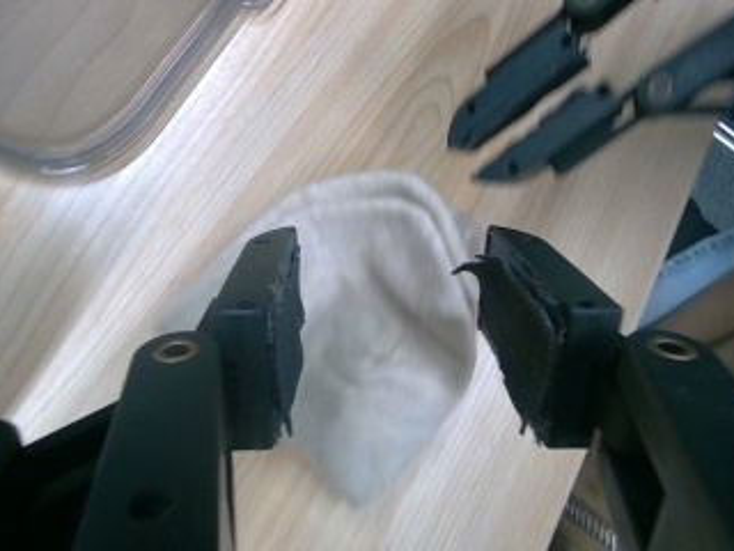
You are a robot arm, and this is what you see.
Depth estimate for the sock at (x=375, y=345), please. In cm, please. 17.6 centimeters.
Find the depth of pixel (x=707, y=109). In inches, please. 4.7 inches.
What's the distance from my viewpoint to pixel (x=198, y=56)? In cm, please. 18.1 centimeters.
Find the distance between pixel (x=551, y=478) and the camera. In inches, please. 7.2 inches.
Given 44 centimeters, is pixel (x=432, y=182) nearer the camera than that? Yes.
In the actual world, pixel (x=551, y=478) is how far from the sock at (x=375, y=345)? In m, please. 0.082 meters.
